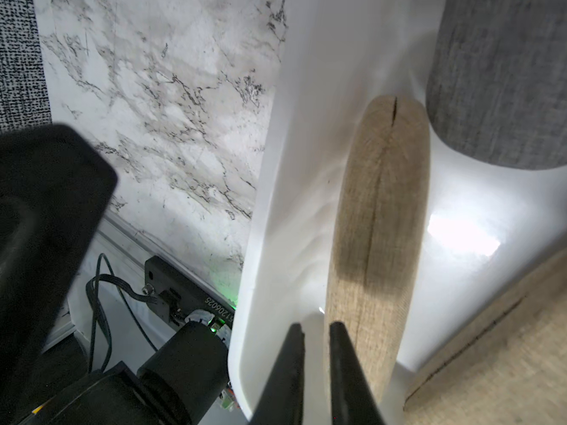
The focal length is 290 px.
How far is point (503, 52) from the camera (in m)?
0.086
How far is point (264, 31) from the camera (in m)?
0.161
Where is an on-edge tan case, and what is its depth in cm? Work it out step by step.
Position in the image: (377, 215)
Edges: (333, 238), (420, 253)
Apparent size = sqrt((420 - 333)^2 + (253 - 238)^2) = 88 px
Physical size ≈ 3.2 cm
Distance from the camera = focal length * physical size / apparent size = 290 * 3.2 / 88 = 10.5 cm
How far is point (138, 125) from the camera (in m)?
0.235
